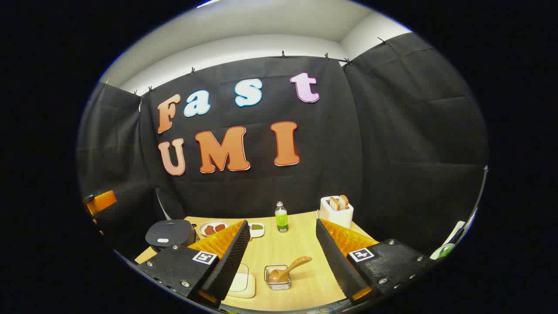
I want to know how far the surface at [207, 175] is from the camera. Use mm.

roughly 883 mm

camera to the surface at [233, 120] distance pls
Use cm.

roughly 85.3 cm

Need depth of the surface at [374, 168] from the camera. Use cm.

roughly 81.7 cm

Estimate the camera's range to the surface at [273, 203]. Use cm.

roughly 93.5 cm

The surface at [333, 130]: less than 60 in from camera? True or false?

true

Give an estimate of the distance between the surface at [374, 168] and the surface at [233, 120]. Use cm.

roughly 103.7 cm

